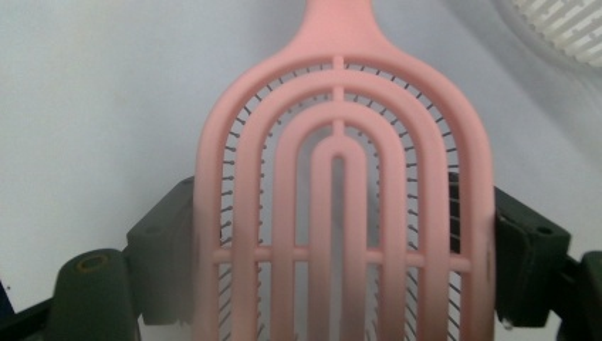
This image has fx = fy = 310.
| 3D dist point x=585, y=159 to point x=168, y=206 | 0.193 meters |
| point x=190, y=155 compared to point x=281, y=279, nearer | point x=281, y=279 |
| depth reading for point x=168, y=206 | 0.074 meters |
